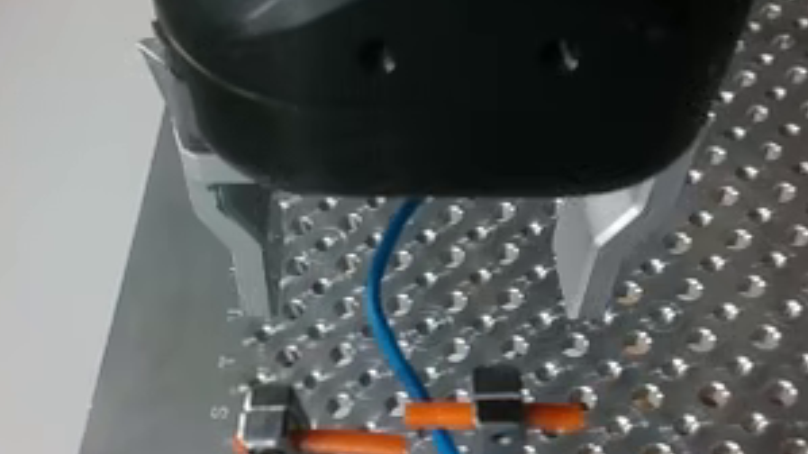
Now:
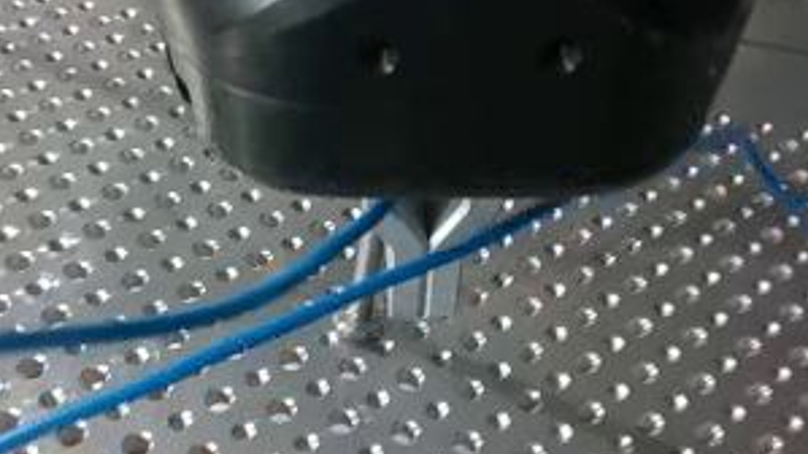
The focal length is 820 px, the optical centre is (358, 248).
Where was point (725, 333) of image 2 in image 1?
out of view
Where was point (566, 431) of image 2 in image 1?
out of view
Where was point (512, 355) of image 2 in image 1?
out of view
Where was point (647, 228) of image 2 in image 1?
out of view
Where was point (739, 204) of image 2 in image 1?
out of view
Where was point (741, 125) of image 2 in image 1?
out of view
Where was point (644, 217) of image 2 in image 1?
out of view
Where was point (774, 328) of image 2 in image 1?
out of view
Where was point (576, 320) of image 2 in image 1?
out of view
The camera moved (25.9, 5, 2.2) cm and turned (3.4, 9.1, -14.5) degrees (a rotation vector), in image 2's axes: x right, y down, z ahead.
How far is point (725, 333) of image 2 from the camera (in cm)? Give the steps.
Match in image 1: out of view, so can't triangulate
Depth by eye: about 30.0 cm
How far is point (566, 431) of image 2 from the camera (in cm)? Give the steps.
Match in image 1: out of view, so can't triangulate
Depth by eye: about 26.6 cm
